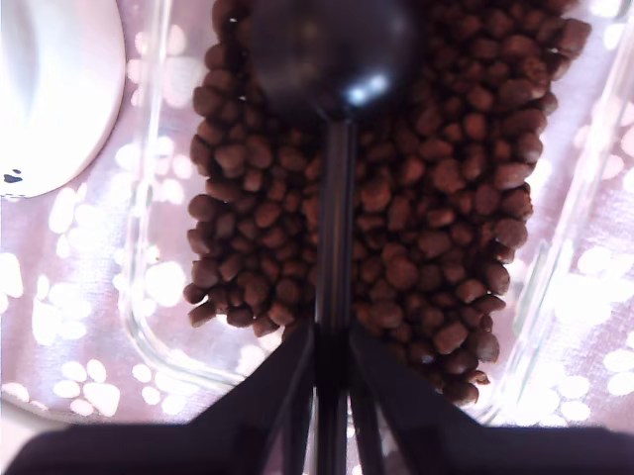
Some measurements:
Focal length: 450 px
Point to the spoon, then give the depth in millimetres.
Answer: x=332, y=59, 104 millimetres
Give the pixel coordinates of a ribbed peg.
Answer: not in this picture
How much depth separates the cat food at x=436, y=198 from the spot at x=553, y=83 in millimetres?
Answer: 22
